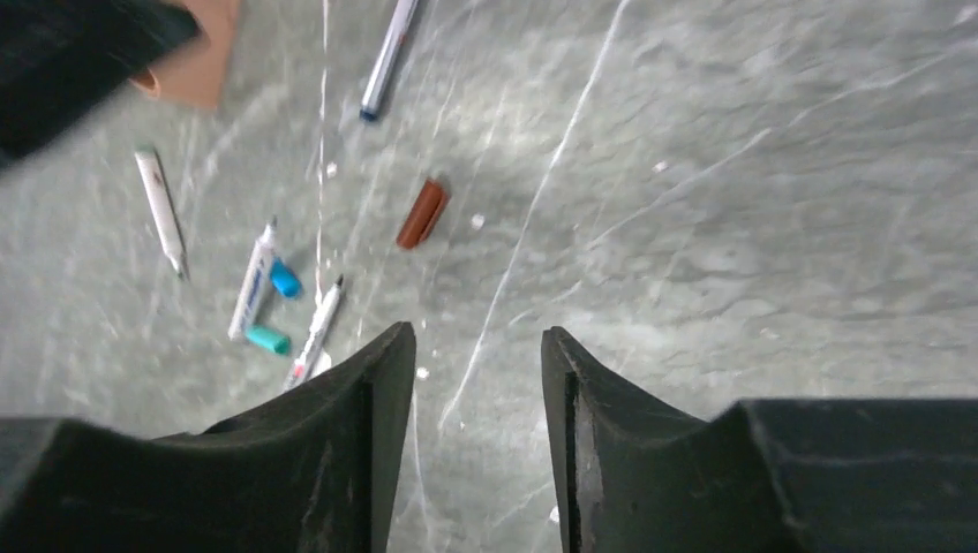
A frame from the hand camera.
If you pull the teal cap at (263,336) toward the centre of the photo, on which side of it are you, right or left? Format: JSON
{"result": "right"}
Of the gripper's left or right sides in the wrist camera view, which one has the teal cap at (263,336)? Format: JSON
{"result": "left"}
